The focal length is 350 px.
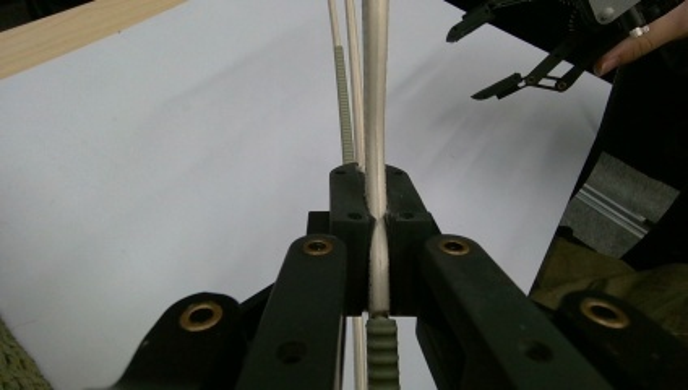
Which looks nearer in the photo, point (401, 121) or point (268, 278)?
point (268, 278)

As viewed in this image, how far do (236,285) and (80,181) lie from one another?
0.159 m

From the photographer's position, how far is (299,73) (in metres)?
0.398

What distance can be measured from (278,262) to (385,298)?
202 mm

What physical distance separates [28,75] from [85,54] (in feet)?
0.176

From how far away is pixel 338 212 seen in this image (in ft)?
0.295

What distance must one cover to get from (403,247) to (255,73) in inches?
13.89

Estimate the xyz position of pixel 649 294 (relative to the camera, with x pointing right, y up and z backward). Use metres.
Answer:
(0.267, -0.087, -0.305)

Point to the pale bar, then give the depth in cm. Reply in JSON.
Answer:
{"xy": [374, 98], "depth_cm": 8.7}

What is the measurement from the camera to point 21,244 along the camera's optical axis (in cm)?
25.2

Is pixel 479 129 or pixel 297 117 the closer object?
pixel 297 117

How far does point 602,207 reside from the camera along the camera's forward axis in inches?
42.39

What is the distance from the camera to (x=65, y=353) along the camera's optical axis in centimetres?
22.2

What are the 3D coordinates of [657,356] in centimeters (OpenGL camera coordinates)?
(4.6, -2.4, -5.1)

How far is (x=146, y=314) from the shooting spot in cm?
24.1

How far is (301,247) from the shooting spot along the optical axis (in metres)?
0.077

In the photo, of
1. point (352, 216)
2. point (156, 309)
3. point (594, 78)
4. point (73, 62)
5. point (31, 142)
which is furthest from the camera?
point (594, 78)

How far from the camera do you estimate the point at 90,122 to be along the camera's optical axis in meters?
0.319
